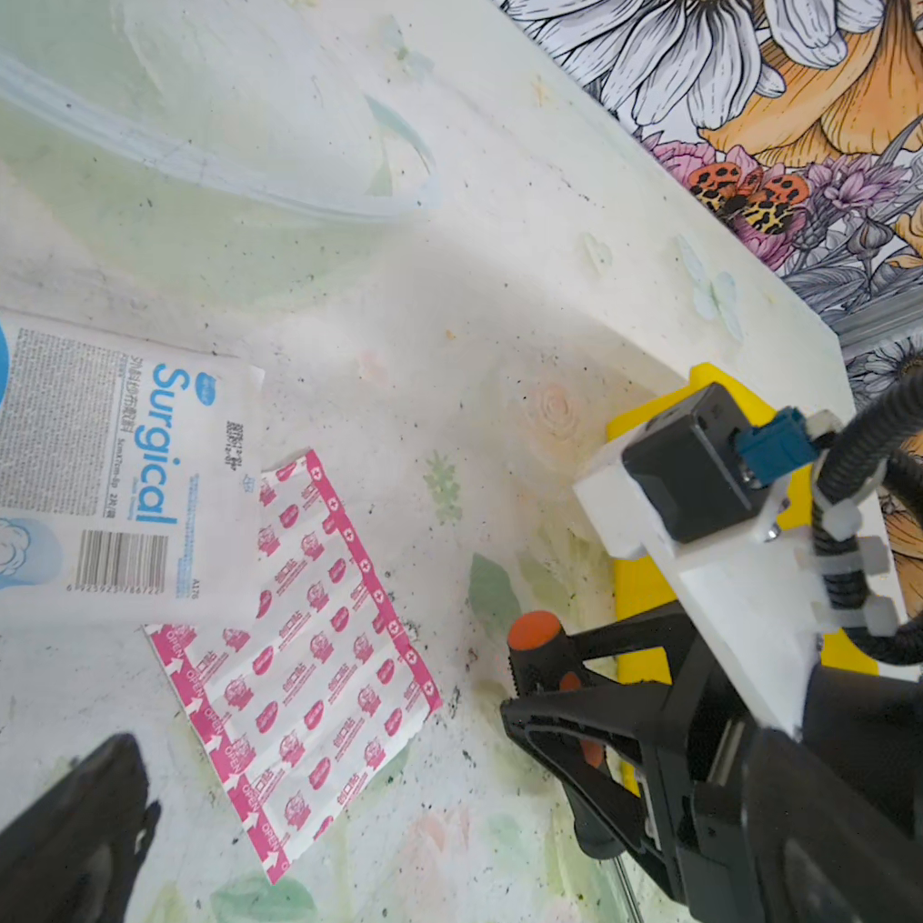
Along the direction of approach, how far does the pink patterned packet lie ahead of the tips? Measure in centimetres. Return JSON.
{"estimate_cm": 10.2}

The pink patterned packet sideways from the fingers: how far? Measure in centimetres. Return JSON. Count left as positive.
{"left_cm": 5.3}

